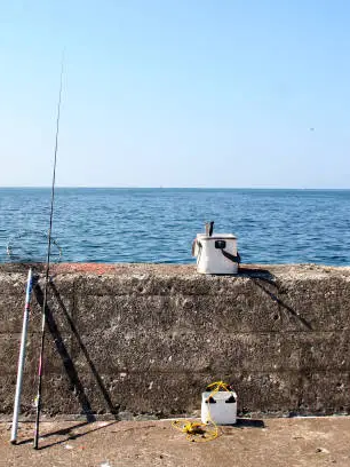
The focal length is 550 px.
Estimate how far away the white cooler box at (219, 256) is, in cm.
402.7
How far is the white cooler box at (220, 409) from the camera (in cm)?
369.1
